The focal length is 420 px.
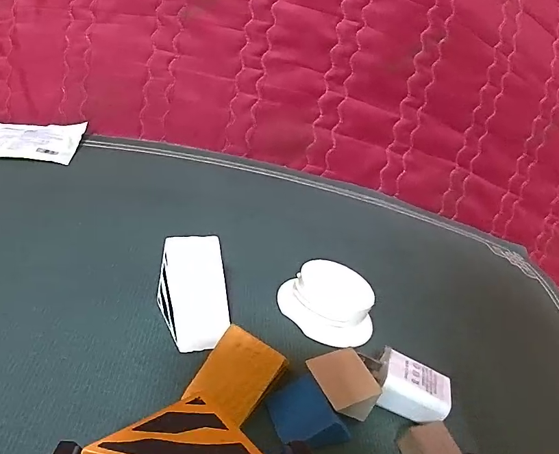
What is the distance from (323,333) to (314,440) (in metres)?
0.080

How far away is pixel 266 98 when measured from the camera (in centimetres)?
48.7

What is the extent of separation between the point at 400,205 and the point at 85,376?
0.448 meters

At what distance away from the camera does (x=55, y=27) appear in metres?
0.411

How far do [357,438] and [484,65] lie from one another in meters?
0.497

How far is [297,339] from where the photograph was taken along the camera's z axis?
0.240 meters

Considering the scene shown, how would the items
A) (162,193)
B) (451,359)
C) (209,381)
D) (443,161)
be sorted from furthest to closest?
(443,161) > (162,193) > (451,359) > (209,381)

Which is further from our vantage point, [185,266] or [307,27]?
[307,27]

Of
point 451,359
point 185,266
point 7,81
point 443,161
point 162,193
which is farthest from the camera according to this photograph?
point 443,161

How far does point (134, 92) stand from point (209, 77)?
0.087 metres

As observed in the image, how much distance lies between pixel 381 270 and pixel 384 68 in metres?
0.271

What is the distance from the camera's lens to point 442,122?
0.518 metres

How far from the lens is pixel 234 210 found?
36.7 centimetres

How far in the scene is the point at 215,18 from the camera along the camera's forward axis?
0.441 meters

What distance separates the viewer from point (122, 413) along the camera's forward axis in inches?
6.21

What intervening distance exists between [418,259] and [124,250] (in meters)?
0.277

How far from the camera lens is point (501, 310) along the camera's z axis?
381mm

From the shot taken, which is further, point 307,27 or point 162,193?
point 307,27

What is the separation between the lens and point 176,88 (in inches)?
18.36

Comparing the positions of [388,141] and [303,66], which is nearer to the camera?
[303,66]

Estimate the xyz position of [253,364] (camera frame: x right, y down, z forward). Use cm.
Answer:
(-1.1, 6.0, 17.7)

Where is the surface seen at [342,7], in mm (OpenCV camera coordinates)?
(86, -262, 450)

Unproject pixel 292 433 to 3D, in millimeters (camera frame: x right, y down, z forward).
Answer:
(8, 91, 172)
